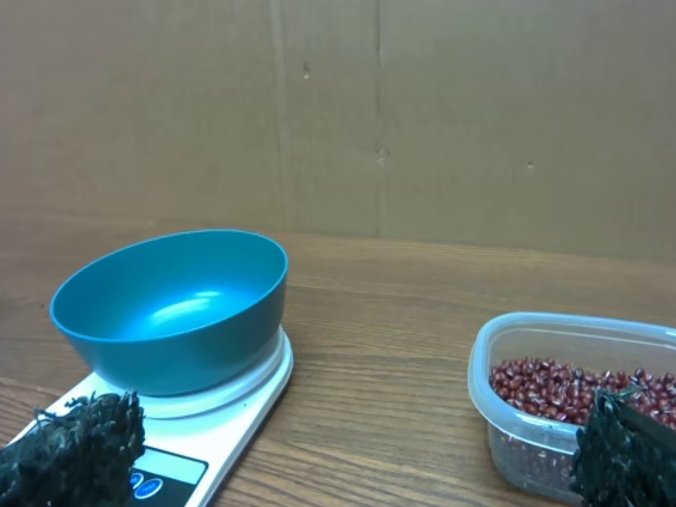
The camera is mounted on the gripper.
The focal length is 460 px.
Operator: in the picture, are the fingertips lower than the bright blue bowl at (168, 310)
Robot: yes
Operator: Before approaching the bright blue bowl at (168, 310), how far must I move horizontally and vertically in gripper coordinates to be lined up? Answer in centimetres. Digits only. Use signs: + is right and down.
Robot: [-17.7, 14.3]
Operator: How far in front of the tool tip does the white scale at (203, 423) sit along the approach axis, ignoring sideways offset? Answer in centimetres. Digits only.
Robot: 16.2
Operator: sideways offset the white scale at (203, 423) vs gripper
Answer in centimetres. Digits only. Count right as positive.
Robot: -11.3
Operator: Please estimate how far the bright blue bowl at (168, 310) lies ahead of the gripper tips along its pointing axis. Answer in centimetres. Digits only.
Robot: 27.1
